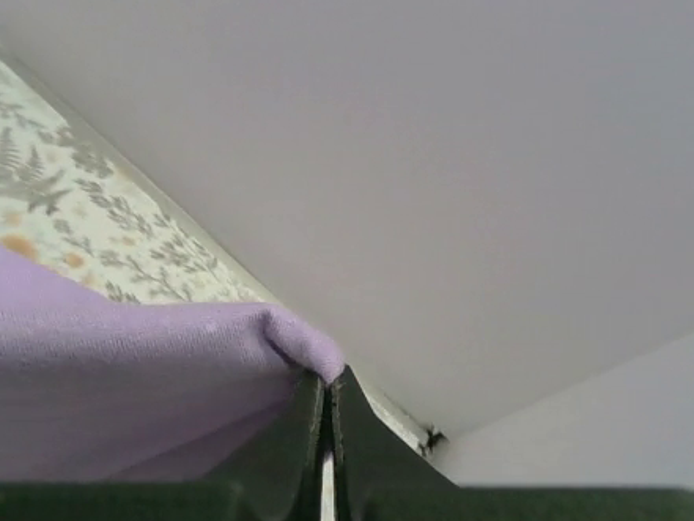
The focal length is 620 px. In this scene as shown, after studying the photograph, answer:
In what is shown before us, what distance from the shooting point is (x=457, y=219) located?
656mm

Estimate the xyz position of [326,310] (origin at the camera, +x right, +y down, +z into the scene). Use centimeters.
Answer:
(-2.7, 6.6, 79.9)

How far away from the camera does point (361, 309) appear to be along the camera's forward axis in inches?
30.49

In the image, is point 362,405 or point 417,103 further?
point 417,103

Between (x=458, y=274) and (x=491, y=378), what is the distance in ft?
0.499

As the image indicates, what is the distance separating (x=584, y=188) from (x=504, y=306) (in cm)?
16.5

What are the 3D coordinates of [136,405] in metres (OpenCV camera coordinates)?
(-0.048, 0.033, 0.139)

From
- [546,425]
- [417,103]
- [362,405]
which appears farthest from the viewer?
[546,425]

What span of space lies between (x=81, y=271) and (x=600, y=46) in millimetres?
543

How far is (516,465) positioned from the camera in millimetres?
677

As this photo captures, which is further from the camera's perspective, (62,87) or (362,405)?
(62,87)

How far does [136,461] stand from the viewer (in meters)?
0.147

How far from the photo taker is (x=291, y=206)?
0.730 m

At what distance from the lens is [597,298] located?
640 millimetres

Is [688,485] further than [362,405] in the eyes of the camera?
Yes

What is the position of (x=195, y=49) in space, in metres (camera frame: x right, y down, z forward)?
(-0.162, -0.224, 0.668)

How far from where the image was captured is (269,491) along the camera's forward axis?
0.072 meters

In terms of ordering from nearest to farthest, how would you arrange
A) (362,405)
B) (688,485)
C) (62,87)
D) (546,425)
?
(362,405), (688,485), (546,425), (62,87)

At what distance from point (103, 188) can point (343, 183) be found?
0.940ft

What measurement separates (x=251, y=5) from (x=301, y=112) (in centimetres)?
11.3

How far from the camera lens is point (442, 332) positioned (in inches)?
29.31

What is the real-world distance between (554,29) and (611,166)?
0.132 metres

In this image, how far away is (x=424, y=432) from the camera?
2.760 feet
